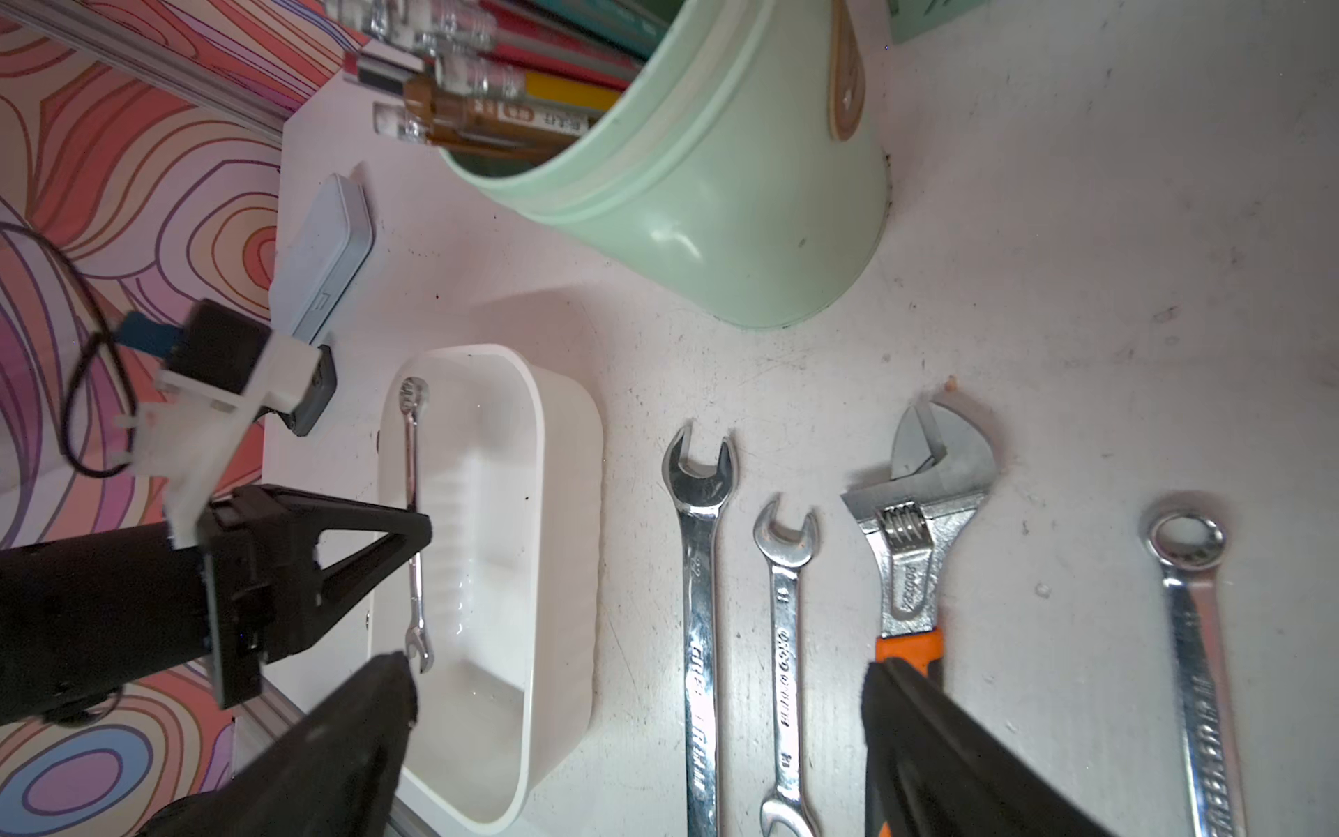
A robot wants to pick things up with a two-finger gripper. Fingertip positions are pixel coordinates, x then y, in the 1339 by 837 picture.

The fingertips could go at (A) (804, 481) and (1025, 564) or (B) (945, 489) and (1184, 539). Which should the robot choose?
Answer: A

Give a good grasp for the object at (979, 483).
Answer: [[848, 540], [1025, 479]]

